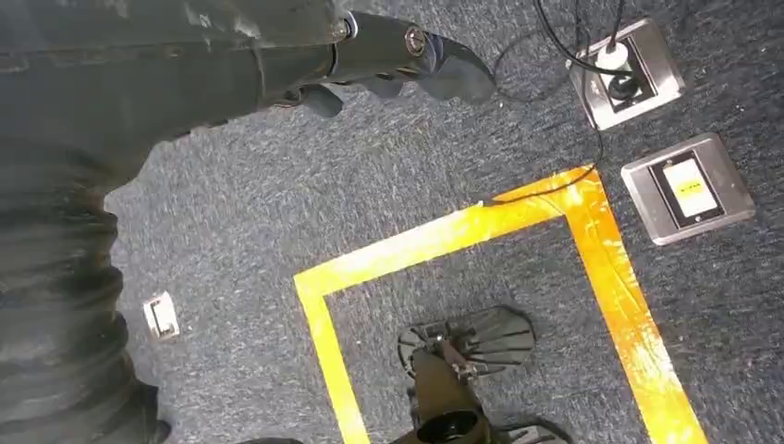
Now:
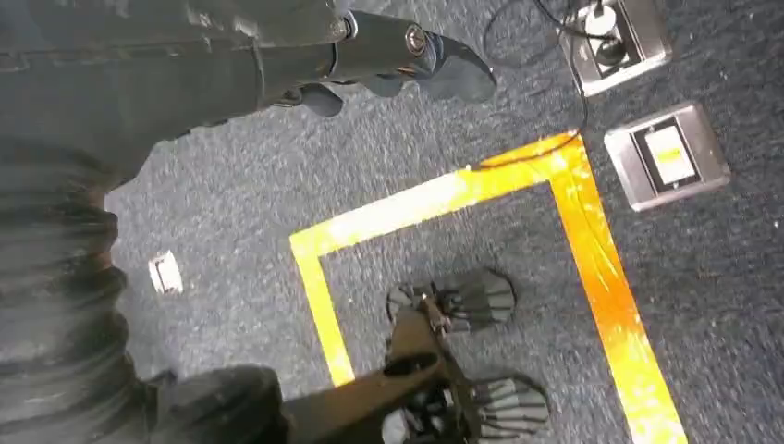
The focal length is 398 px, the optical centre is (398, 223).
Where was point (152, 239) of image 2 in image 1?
[148, 279]
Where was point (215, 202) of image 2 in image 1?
[216, 240]
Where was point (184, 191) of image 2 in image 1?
[183, 229]
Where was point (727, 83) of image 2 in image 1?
[744, 116]
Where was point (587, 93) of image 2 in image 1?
[601, 127]
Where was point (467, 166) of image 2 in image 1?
[479, 202]
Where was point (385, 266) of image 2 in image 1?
[396, 306]
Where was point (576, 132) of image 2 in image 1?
[591, 166]
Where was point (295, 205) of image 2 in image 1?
[299, 243]
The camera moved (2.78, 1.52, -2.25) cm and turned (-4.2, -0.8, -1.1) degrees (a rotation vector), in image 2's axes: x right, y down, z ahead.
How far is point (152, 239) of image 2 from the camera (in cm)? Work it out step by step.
Match in image 1: (148, 279)
Lens distortion: small
With the camera's turn undone = (148, 279) rotated by (4.2, 0.8, 1.1) degrees = (157, 244)
Shift in x = 157 - 152 = 5 px, too small to triangulate
Depth ~ 107.0 cm
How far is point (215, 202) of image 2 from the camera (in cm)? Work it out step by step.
Match in image 1: (216, 240)
Lens distortion: small
With the camera's turn undone = (216, 240) rotated by (4.2, 0.8, 1.1) degrees = (223, 207)
Shift in x = 223 - 215 = 8 px, too small to triangulate
Depth ~ 94.2 cm
